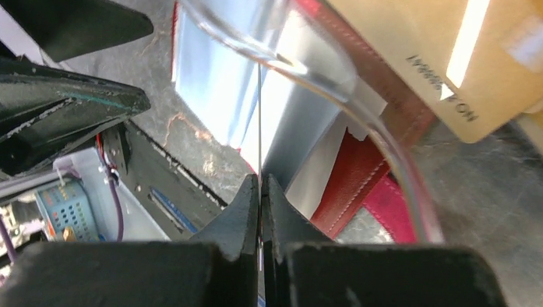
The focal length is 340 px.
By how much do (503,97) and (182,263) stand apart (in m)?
0.085

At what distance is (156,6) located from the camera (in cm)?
23.2

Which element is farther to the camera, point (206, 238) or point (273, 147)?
point (273, 147)

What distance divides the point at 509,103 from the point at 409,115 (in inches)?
1.49

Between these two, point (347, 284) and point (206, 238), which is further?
point (206, 238)

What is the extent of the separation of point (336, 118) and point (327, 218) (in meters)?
0.057

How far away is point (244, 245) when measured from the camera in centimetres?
7.5

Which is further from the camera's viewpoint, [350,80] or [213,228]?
[350,80]

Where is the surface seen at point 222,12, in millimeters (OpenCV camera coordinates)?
(-24, -68, 159)

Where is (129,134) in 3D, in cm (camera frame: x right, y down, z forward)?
(-15.9, -2.1, 37.2)

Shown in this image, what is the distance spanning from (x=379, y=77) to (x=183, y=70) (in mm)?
126

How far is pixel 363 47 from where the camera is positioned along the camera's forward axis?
0.390ft

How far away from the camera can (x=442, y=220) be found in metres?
0.125

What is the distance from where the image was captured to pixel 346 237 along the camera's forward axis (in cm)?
16.7

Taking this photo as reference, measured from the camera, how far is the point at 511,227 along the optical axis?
4.28 inches

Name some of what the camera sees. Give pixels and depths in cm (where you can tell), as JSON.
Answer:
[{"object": "gold card", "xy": [419, 40], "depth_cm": 9.2}, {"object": "clear box", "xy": [357, 111]}]

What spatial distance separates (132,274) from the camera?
0.032m

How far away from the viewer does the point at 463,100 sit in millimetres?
89
